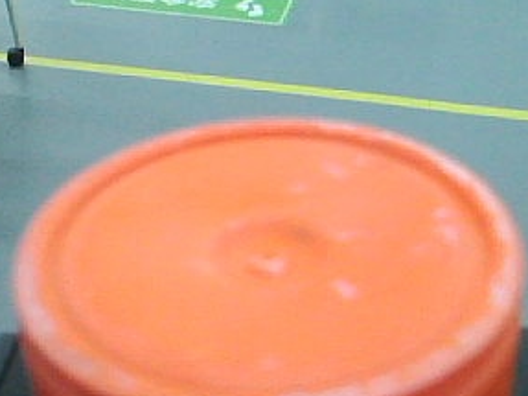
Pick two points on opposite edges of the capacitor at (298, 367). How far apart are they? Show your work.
Actual span: about 4.0 cm
Endpoints: (26, 367), (516, 367)
Span in the image = 516 - 26 = 490 px
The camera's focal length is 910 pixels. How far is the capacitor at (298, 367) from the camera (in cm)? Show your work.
Distance from the camera = focal length * actual span / span in the image = 910 * 4.0 / 490 = 7.4 cm
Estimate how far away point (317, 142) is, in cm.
9.2
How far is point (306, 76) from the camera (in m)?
2.71
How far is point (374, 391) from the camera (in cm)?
6.8
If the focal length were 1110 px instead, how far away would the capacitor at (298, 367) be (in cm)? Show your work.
Distance from the camera = focal length * actual span / span in the image = 1110 * 4.0 / 490 = 9.1 cm
